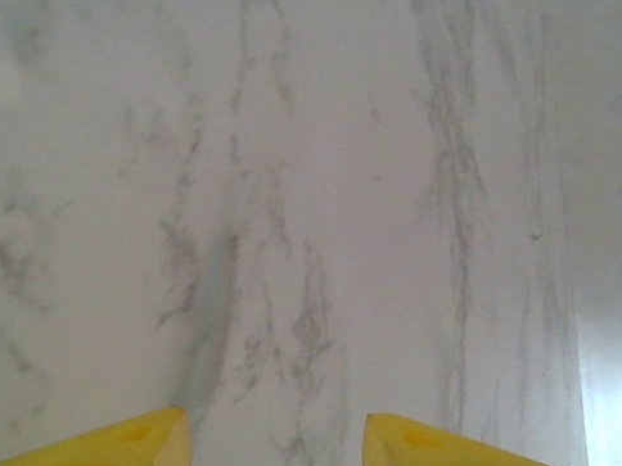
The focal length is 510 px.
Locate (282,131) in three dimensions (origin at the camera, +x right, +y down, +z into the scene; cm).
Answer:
(-0.9, -3.2, 15.8)

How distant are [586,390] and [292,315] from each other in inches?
15.41

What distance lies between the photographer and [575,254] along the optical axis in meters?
0.429

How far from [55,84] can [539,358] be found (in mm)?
350

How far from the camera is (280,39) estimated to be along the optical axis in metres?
0.159

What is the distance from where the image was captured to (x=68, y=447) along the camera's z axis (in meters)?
0.072

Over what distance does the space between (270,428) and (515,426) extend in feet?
0.741

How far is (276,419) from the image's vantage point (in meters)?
0.151

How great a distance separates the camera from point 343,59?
0.610 ft

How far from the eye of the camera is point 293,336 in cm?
15.8

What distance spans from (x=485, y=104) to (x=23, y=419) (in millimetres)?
276

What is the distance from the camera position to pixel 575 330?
1.435 ft

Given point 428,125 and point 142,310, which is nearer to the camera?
point 142,310

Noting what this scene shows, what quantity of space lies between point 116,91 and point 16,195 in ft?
0.111

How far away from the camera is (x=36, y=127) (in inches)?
3.89

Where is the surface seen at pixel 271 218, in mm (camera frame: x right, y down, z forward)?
(-12, -4, 153)

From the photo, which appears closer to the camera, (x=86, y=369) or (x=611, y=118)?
(x=86, y=369)

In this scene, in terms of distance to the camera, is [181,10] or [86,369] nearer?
[86,369]

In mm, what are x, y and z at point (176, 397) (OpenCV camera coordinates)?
(-33, 41, 123)

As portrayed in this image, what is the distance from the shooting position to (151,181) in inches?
4.71

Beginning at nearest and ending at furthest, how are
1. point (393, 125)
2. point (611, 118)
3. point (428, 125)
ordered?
point (393, 125) → point (428, 125) → point (611, 118)

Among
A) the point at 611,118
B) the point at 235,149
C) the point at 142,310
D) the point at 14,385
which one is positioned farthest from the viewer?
the point at 611,118
